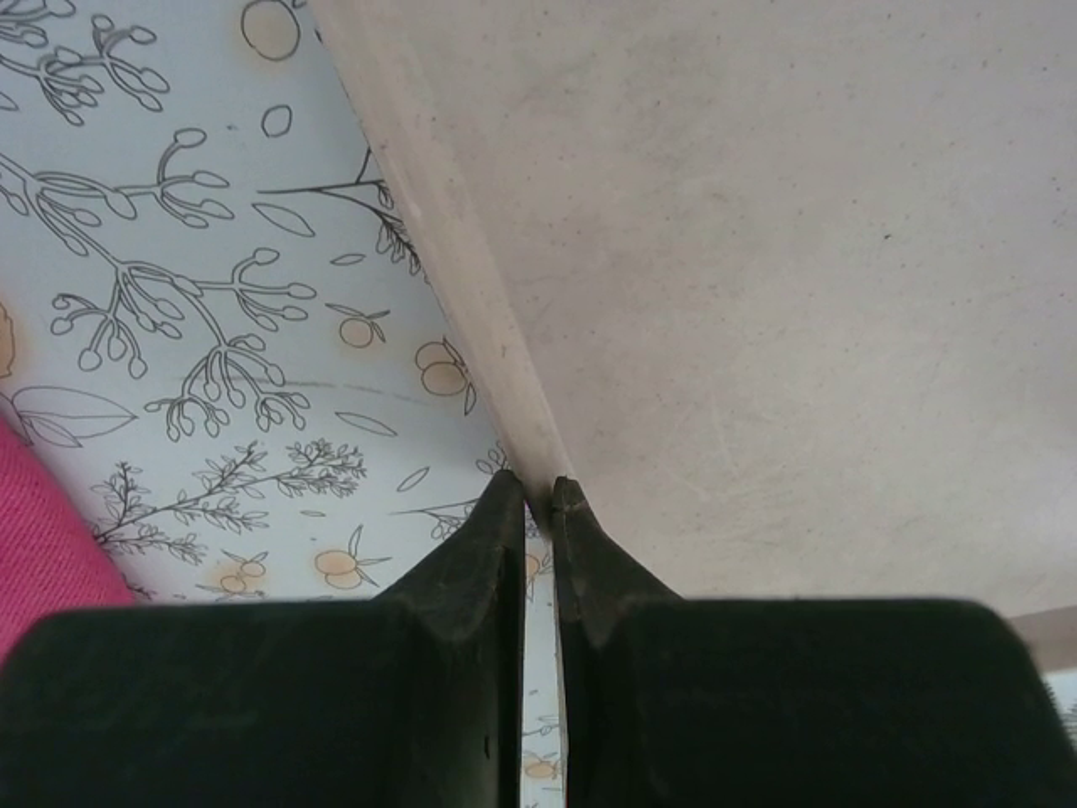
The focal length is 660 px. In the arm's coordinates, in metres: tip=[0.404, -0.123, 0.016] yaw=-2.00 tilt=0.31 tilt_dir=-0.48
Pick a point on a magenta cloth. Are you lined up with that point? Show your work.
Magenta cloth: at (54, 568)
Spot straight below the gripper: (537, 470)
Offset right in the picture ≈ -0.116 m
Offset up in the picture ≈ -0.019 m
Picture right, in the arm's axes = (cos(yaw), sin(yaw)) = (cos(-2.00), sin(-2.00)) = (-0.416, -0.909)
Picture up, in the arm's axes = (-sin(yaw), cos(yaw)) = (0.909, -0.416)
Move = offset right × picture right + offset up × picture up = -0.116 × (-0.416, -0.909) + (-0.019) × (0.909, -0.416) = (0.031, 0.113) m
Target = tip + move = (0.404, -0.123) + (0.031, 0.113) = (0.435, -0.010) m
Distance to move = √(0.031² + 0.113²) = 0.117 m
Lined up (within 0.02 m)? 0.117 ≥ 0.02, so no
